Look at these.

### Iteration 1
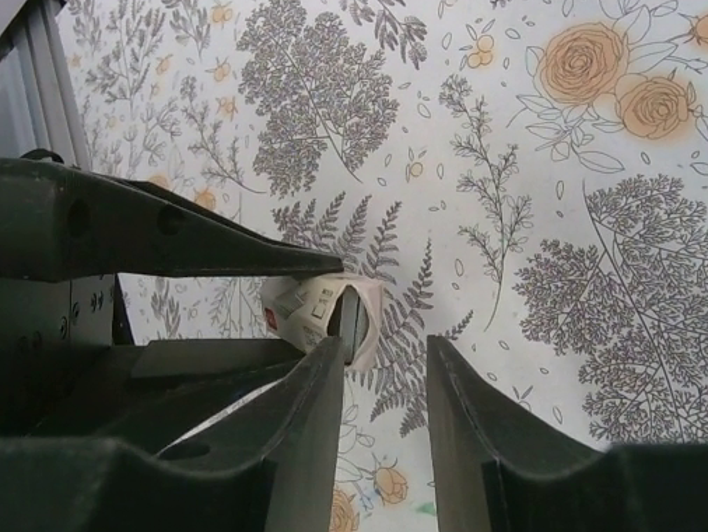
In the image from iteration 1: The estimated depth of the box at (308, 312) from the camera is 188 mm.

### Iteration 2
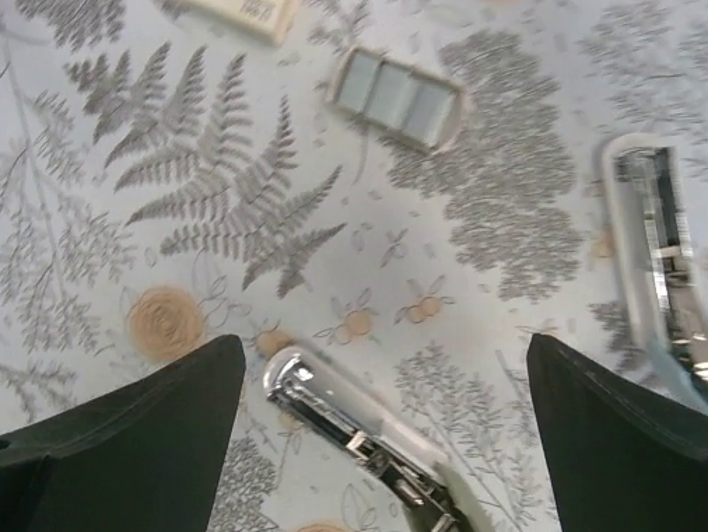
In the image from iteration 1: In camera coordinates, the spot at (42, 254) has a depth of 107 mm.
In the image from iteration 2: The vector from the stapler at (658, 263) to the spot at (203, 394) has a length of 205 mm.
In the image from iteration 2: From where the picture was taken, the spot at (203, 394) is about 119 mm away.
